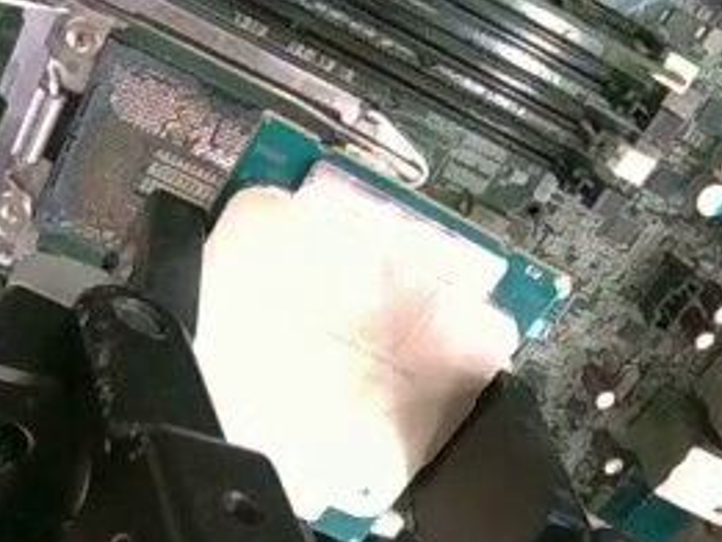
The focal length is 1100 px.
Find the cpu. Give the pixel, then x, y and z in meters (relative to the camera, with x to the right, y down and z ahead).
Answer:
(344, 330), at (-0.002, 0.008, 0.143)

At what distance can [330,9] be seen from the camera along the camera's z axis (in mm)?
252

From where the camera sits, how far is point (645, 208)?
278mm

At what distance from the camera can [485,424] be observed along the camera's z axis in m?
0.15

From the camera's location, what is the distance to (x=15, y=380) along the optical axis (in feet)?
0.33

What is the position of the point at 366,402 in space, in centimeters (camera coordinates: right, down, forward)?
(0.1, 1.8, 14.8)

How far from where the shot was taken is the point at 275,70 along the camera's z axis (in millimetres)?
257

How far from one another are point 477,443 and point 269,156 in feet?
0.15

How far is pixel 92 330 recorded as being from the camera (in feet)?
0.35

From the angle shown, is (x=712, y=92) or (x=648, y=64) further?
(x=712, y=92)

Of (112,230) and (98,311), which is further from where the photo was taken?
(112,230)

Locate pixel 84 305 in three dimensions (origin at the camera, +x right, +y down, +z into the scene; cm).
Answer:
(-2.8, 0.4, 11.1)

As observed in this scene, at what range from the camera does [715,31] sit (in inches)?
10.16

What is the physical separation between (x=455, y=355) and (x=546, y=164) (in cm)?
13.0

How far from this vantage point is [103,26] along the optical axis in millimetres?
247

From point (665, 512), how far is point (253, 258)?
20.6 centimetres

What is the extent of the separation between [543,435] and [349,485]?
29 millimetres

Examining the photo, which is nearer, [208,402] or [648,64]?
[208,402]

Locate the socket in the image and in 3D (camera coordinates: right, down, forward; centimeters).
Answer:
[147,153], at (-5.1, -2.8, 26.2)
